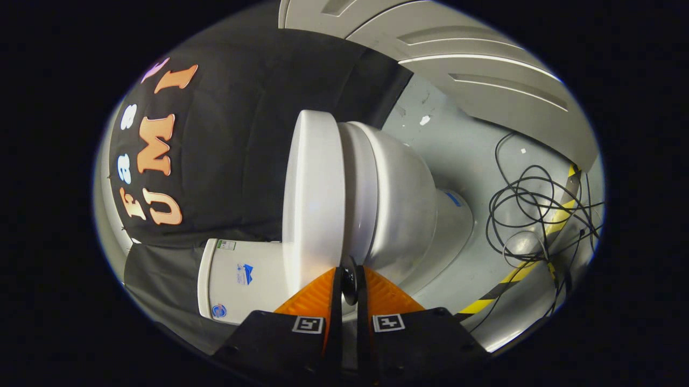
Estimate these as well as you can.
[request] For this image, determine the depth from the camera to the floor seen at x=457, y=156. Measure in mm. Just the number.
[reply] 514
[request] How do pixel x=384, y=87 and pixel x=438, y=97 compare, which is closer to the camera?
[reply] pixel x=438, y=97
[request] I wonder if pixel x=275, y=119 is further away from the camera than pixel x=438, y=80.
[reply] Yep
